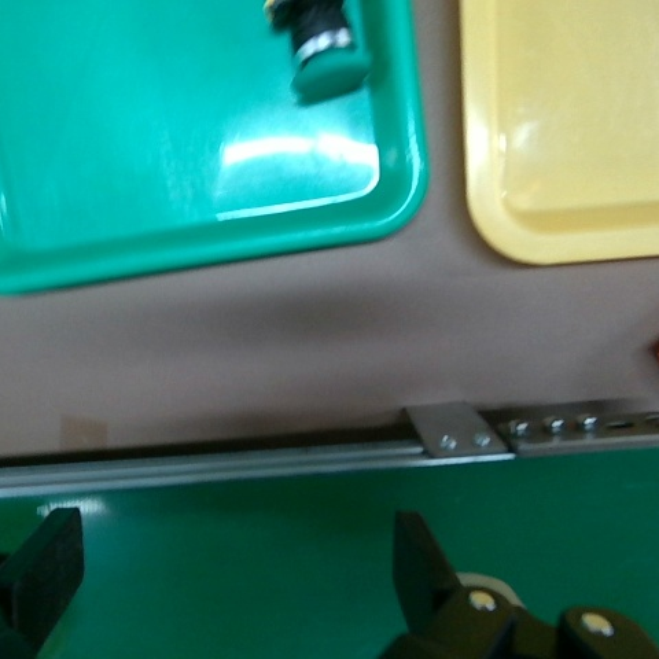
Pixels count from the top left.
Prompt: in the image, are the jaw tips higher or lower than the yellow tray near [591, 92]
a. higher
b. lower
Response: b

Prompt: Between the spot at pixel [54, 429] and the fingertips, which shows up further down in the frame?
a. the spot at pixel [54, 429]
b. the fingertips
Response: b

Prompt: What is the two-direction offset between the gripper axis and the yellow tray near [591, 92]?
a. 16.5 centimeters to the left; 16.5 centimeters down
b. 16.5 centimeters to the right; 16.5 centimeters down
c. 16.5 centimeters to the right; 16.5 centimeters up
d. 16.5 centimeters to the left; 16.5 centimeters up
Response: c

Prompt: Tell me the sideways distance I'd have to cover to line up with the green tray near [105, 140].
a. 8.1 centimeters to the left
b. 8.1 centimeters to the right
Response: a

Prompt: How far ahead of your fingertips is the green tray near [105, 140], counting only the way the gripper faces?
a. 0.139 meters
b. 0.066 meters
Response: a

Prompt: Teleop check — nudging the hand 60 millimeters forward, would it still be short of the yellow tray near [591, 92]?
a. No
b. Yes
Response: b

